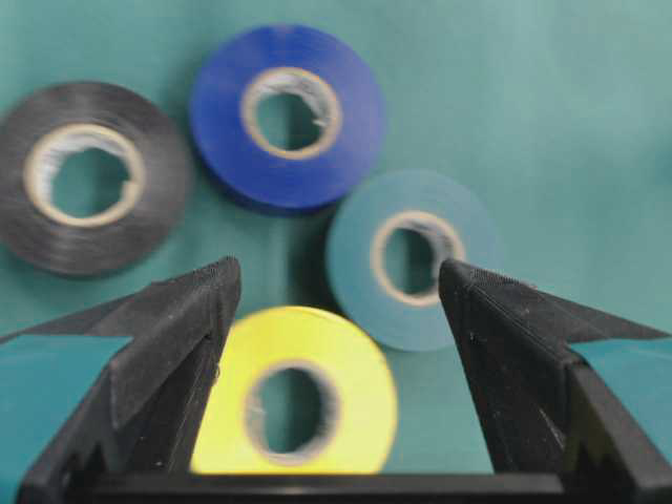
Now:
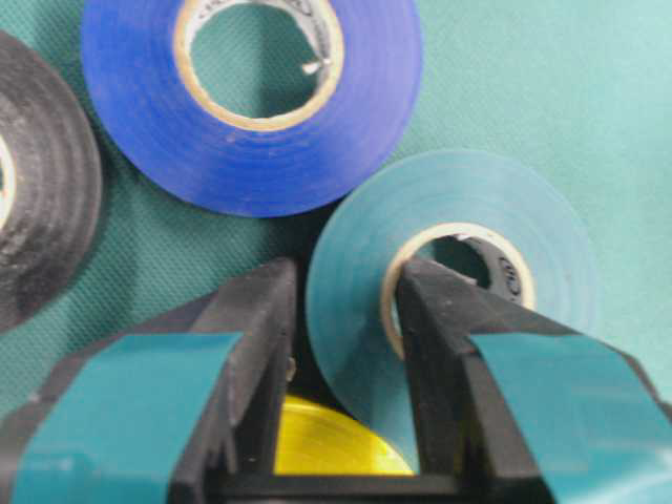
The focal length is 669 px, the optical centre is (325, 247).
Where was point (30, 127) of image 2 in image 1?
[162, 152]
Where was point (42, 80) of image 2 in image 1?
[169, 127]
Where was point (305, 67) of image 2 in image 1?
[316, 121]
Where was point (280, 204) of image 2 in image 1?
[307, 198]
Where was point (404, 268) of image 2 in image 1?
moved
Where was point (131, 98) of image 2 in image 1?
[220, 137]
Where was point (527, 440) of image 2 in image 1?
on the gripper
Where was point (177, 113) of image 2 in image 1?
[246, 146]
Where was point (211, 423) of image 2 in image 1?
on the gripper
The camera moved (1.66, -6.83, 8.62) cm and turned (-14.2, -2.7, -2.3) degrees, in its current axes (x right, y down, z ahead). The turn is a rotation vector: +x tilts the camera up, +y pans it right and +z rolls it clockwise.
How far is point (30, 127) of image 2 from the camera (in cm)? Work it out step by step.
Match in image 1: (162, 152)
Lens distortion: small
With the camera's turn undone = (162, 152) rotated by (14.2, 2.7, 2.3) degrees = (193, -32)
Disparity in x = 193 - 30 = 163 px
Pixels from centre = 193 - 325 = -132 px
Depth = (focal length * move right - pixels from centre * move ahead) / disparity = (669 * 1.66 - (-132) * 8.62) / 163 = (1110.54 - (-1137.84)) / 163 = 2248.38 / 163 = 13.8 cm
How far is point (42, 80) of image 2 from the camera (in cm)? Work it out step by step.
Match in image 1: (169, 127)
Lens distortion: small
With the camera's turn undone = (169, 127) rotated by (14.2, 2.7, 2.3) degrees = (200, -60)
Disparity in x = 200 - 42 = 158 px
Pixels from centre = 200 - 325 = -125 px
Depth = (focal length * move right - pixels from centre * move ahead) / disparity = (669 * 1.66 - (-125) * 8.62) / 158 = (1110.54 - (-1077.5)) / 158 = 2188.04 / 158 = 13.8 cm
